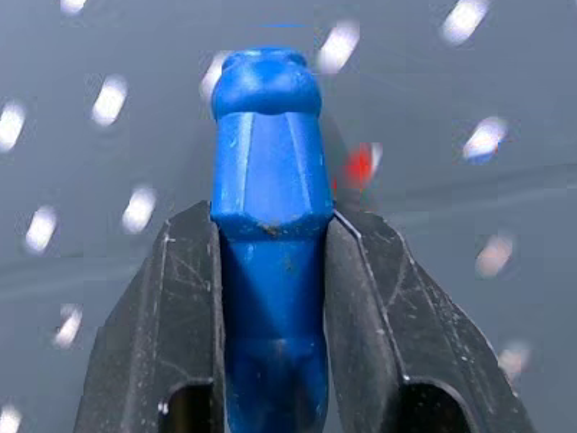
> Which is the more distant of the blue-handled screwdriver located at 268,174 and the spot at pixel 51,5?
The spot at pixel 51,5, by depth.
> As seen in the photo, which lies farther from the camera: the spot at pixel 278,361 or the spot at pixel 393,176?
The spot at pixel 393,176 is further away.
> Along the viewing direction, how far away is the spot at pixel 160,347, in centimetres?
Roughly 6.3 cm from the viewpoint.
